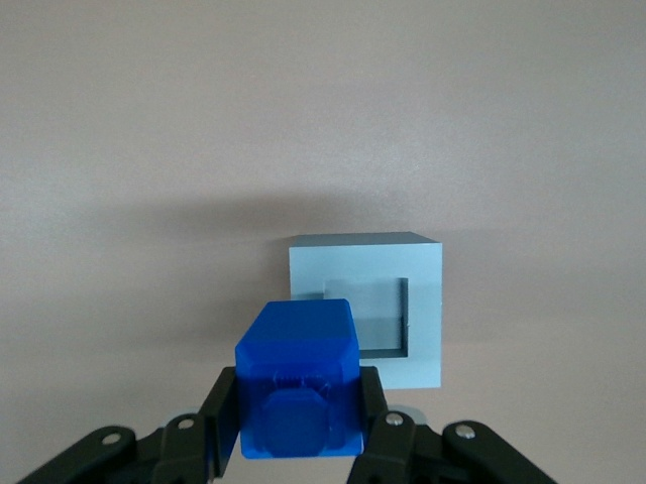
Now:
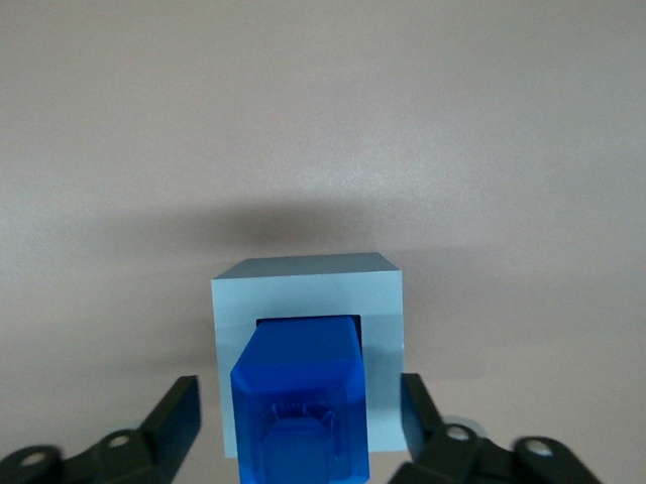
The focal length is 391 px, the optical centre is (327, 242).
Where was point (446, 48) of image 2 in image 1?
[475, 50]
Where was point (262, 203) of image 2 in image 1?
[311, 185]
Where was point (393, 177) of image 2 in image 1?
[425, 164]
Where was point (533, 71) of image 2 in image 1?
[550, 71]
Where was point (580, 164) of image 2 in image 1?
[589, 154]
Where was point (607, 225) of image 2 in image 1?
[610, 208]
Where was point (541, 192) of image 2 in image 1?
[554, 178]
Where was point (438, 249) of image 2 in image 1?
[463, 227]
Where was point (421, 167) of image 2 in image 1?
[450, 155]
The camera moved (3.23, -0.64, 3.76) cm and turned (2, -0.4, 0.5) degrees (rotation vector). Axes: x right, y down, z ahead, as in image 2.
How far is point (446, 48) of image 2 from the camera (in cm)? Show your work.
In image 1: (475, 50)
Lens distortion: small
Without the rotation = (475, 50) rotated by (-2, 0.4, -0.5) degrees = (474, 65)
Disparity in x = 474 - 446 = 28 px
Pixels from centre = 474 - 327 = 147 px
Depth = (focal length · move right - pixels from centre · move ahead) / disparity = (391 · 3.23 - 147 · 3.76) / 28 = (1262.93 - 552.72) / 28 = 710.21 / 28 = 25.4 cm
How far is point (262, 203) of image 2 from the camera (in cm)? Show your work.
In image 1: (311, 185)
Lens distortion: small
Without the rotation = (311, 185) rotated by (-2, 0.4, -0.5) degrees = (313, 199)
Disparity in x = 313 - 262 = 51 px
Pixels from centre = 313 - 327 = -14 px
Depth = (focal length · move right - pixels from centre · move ahead) / disparity = (391 · 3.23 - (-14) · 3.76) / 51 = (1262.93 - (-52.64)) / 51 = 1315.57 / 51 = 25.8 cm
